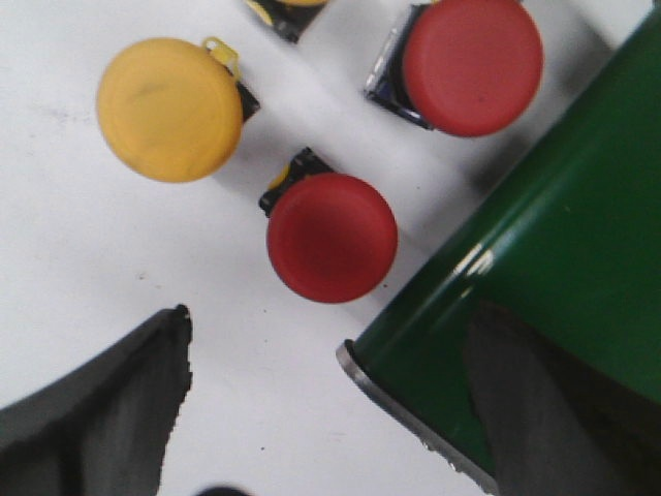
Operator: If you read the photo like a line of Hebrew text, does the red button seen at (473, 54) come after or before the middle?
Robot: before
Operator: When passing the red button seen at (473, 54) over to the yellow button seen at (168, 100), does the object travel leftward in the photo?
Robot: yes
